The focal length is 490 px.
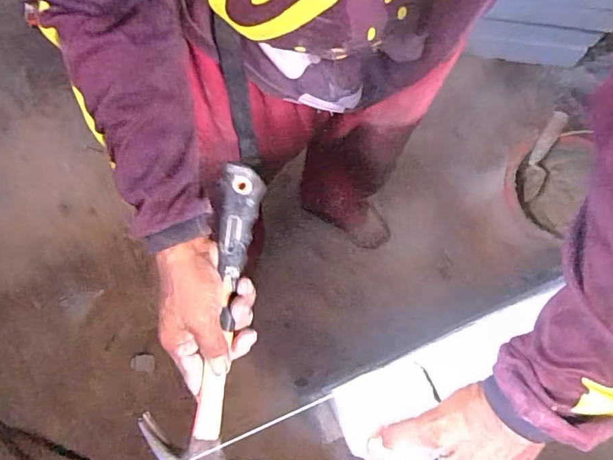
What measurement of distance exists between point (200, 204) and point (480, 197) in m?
1.099

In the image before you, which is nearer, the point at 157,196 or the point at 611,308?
the point at 611,308

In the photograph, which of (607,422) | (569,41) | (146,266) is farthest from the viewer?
(569,41)

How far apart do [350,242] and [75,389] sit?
773 millimetres

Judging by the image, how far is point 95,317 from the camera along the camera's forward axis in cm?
114.4

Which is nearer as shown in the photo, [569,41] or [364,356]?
[364,356]

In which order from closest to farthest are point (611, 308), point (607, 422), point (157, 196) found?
point (611, 308)
point (607, 422)
point (157, 196)

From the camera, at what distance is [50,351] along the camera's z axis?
3.515 feet

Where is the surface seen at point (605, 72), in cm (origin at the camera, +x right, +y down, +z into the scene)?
(83.7, -44.0, 146.3)

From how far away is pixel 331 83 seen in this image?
0.463 meters

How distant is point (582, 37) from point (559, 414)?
1423 millimetres

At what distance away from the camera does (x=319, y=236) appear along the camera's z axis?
4.125 feet

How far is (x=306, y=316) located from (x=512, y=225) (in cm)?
59.8

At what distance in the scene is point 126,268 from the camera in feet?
4.021

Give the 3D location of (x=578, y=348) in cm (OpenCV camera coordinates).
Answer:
(15.9, 7.0, 29.4)

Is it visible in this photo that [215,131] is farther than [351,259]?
No

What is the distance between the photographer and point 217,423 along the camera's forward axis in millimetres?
438

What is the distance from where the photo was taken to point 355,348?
1.162 meters

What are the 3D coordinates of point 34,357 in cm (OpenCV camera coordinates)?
(-62.1, 28.9, 106.2)

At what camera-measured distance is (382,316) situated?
1.213m

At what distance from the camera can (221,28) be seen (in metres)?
0.457

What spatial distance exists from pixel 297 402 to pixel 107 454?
47.8cm

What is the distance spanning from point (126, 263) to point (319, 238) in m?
0.502
